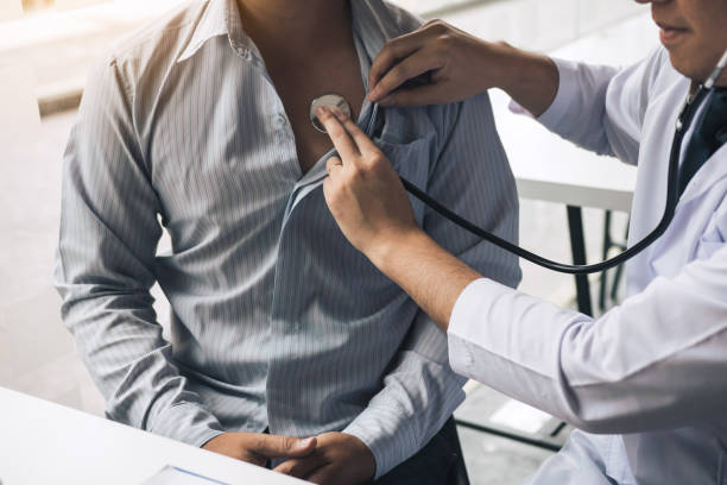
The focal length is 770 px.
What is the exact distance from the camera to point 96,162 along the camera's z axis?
3.50ft

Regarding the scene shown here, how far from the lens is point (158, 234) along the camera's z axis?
1.15m

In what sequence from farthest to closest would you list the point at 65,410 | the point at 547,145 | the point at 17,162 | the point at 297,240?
the point at 547,145 > the point at 17,162 > the point at 297,240 > the point at 65,410

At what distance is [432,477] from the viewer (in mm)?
1152

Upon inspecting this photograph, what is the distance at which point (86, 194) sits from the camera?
1.08 metres

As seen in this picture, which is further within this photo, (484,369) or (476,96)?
(476,96)

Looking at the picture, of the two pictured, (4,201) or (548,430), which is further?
(548,430)

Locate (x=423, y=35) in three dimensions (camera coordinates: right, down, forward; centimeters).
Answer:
(9, -30, 112)

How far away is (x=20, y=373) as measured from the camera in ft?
5.00

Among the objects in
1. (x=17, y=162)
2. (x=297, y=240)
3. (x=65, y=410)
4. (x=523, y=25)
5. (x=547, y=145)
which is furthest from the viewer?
(x=523, y=25)

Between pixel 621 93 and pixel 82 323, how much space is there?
0.98 m

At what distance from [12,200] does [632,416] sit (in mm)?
1160

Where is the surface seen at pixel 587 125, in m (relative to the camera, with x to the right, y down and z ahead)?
(0.42, -0.22, 1.43)

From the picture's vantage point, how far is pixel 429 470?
1.15 metres

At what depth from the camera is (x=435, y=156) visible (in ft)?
3.77

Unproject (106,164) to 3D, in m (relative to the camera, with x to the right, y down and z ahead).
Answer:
(-0.36, -0.11, 1.06)

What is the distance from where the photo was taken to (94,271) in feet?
3.57

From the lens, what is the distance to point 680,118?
3.22ft

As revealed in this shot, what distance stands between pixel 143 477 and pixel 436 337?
0.53m

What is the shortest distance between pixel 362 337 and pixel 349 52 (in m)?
0.43

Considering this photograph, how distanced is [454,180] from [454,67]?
17 cm

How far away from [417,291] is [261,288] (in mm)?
272

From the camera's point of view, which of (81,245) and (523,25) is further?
(523,25)
